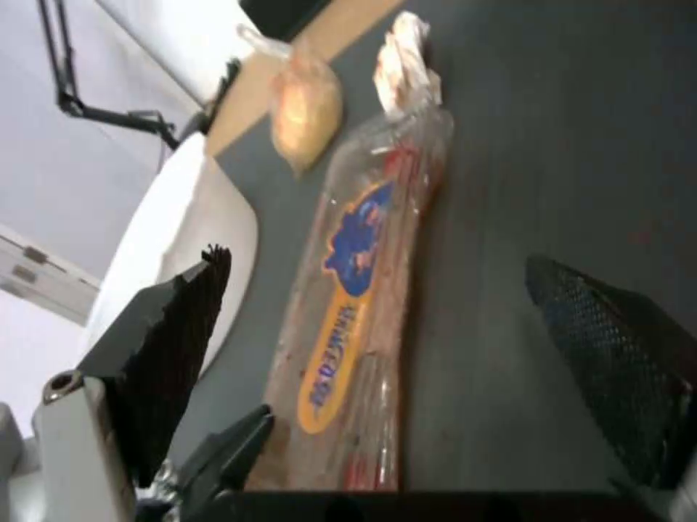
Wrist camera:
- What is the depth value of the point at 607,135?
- roughly 180mm
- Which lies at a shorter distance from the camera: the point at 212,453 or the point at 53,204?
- the point at 212,453
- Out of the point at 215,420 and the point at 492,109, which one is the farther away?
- the point at 215,420
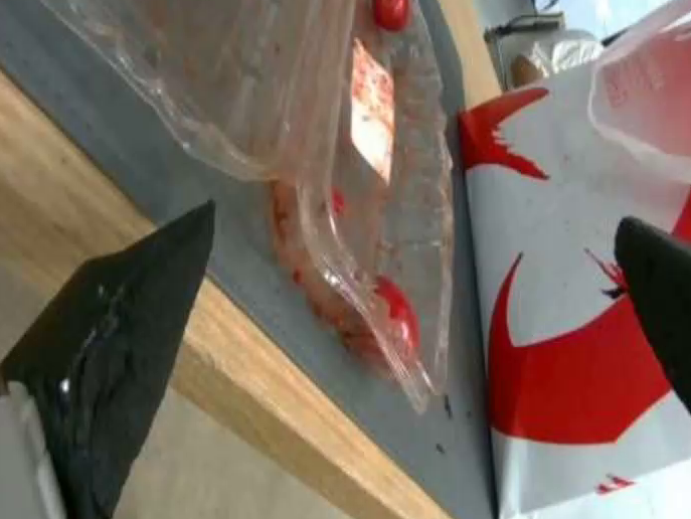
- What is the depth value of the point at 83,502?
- roughly 76mm
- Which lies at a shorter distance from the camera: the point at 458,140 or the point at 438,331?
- the point at 438,331
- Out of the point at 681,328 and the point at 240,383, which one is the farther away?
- the point at 240,383
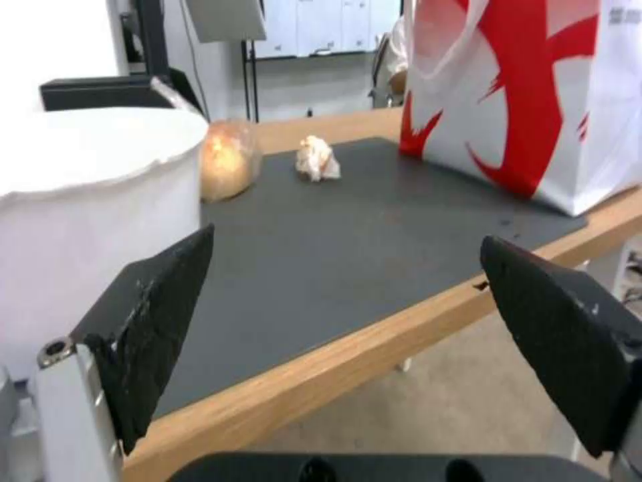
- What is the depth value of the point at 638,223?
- roughly 378mm
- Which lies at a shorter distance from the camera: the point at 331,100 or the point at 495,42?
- the point at 495,42
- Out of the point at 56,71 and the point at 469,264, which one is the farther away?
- the point at 56,71
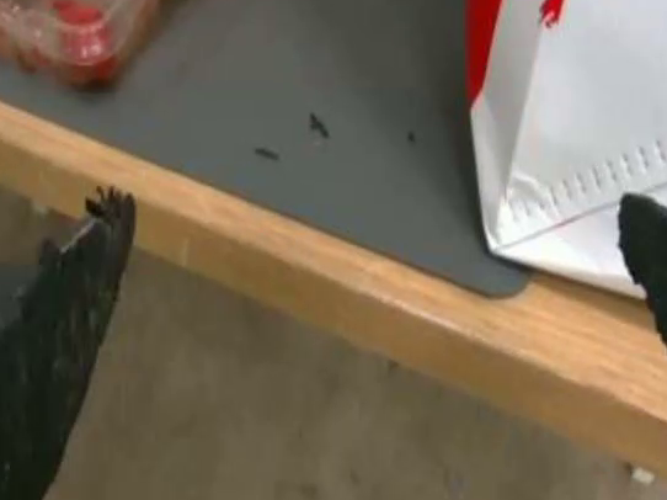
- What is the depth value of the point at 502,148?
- roughly 218mm
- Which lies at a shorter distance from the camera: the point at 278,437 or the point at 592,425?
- the point at 592,425
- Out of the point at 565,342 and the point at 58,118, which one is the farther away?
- the point at 58,118
